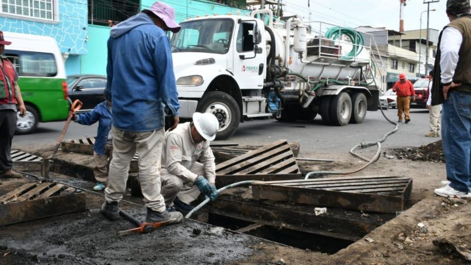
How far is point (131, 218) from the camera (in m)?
3.81
